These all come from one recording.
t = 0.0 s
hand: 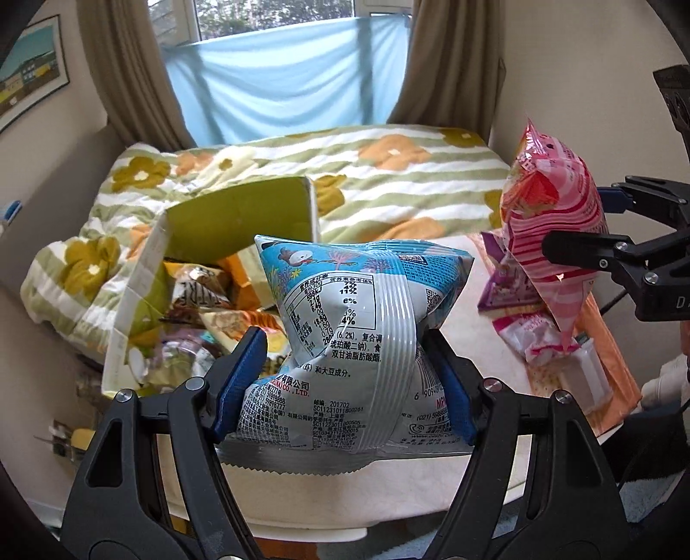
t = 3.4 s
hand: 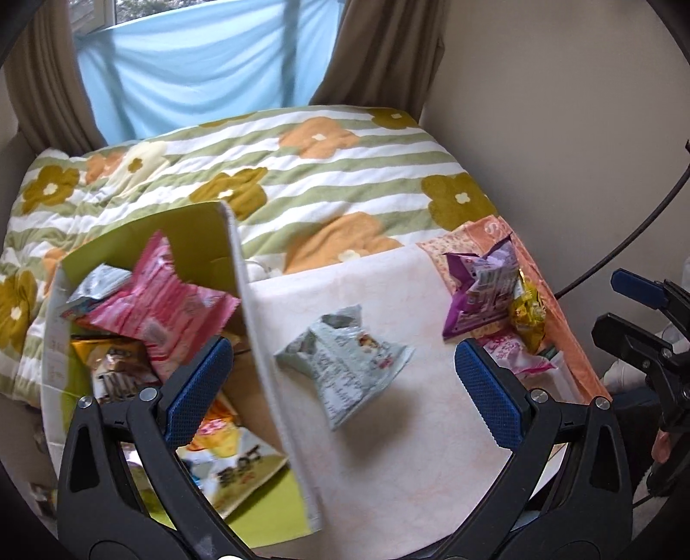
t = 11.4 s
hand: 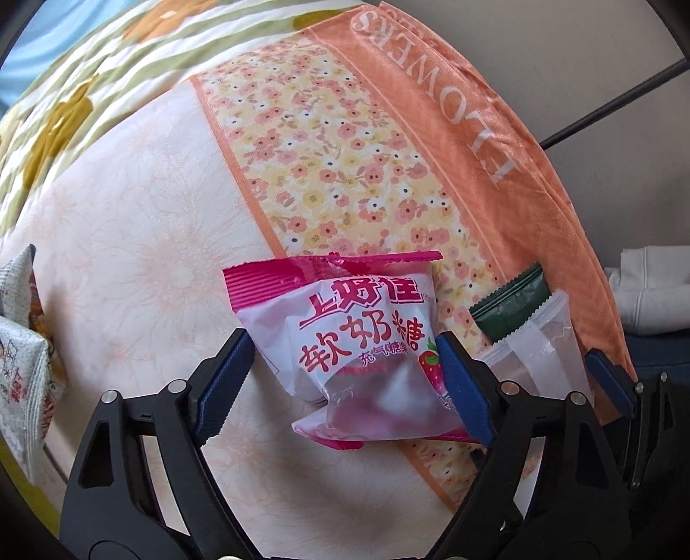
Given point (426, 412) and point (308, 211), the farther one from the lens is point (308, 211).
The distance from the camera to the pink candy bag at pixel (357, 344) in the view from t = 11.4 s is 93 millimetres.
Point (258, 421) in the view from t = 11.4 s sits 109 millimetres from the camera.
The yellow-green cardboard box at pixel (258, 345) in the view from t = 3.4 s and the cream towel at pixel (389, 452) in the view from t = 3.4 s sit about 197 millimetres from each other.
